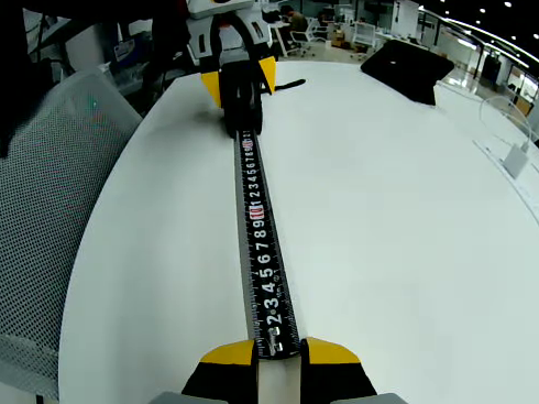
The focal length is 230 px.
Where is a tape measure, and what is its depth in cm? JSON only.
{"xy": [270, 308], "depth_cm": 12.9}
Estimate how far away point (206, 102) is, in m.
0.337
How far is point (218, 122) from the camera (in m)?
0.288
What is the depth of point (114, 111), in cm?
28.5
